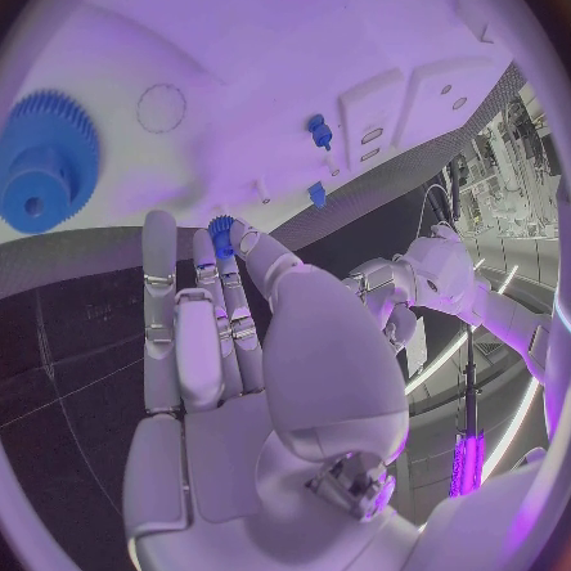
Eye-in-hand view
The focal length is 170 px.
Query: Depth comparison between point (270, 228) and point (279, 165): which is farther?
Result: point (270, 228)
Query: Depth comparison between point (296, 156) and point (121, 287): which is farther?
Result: point (121, 287)
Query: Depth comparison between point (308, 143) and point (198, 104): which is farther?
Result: point (308, 143)
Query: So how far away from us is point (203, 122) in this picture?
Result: ~2.9 inches
